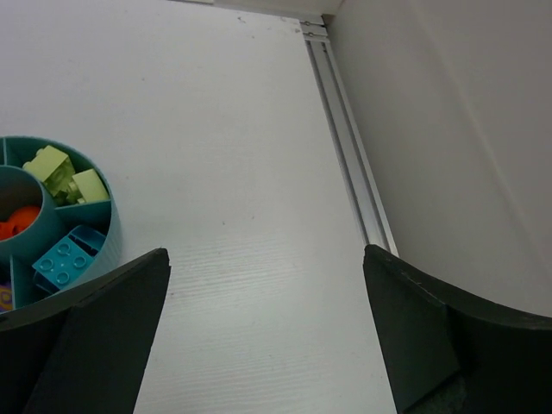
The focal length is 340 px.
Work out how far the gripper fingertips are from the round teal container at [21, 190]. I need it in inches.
9.6
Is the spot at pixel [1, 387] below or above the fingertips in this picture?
below
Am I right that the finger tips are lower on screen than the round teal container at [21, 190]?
yes
